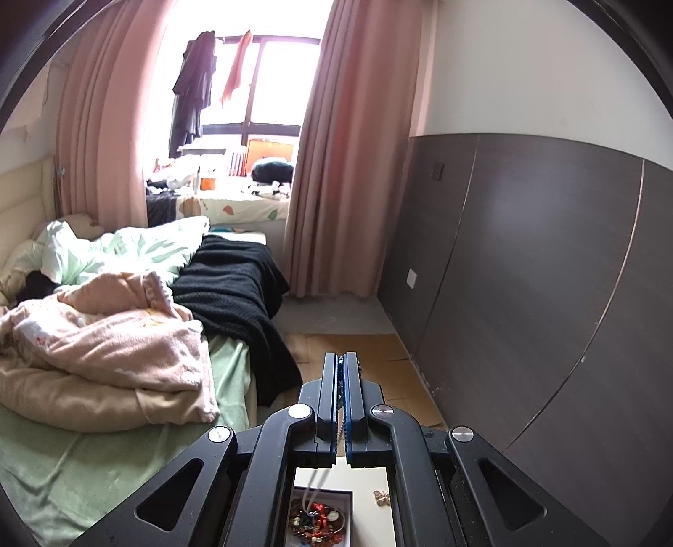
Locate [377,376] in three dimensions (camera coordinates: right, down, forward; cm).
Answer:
(19.3, 41.5, 121.9)

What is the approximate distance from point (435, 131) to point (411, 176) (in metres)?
0.329

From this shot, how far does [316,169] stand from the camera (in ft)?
4.305

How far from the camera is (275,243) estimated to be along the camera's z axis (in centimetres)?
156.3

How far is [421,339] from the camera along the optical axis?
1276mm

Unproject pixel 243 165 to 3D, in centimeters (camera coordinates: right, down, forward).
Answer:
(-83.3, -111.1, 195.8)

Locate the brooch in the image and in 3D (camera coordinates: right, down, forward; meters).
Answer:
(382, 497), at (0.076, 0.359, 0.344)

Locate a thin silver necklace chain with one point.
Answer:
[340,399]

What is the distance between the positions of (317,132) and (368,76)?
1.590ft

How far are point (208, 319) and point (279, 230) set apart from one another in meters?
1.030

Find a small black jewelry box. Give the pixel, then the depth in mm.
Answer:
(324, 491), 313 mm

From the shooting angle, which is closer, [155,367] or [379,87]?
[155,367]

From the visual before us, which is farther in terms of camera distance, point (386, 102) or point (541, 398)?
point (386, 102)

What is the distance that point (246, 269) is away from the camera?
3.289 ft

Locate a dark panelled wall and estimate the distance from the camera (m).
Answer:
[547,274], 0.576 m

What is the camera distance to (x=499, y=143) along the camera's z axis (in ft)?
2.346

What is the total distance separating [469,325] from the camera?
92.9cm

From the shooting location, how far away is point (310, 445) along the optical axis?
0.228ft

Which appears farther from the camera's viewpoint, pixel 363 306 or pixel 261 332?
pixel 363 306

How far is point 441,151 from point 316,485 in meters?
1.409

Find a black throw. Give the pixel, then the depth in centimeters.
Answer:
(236, 286), 86.4 centimeters

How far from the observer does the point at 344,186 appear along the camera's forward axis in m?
1.419
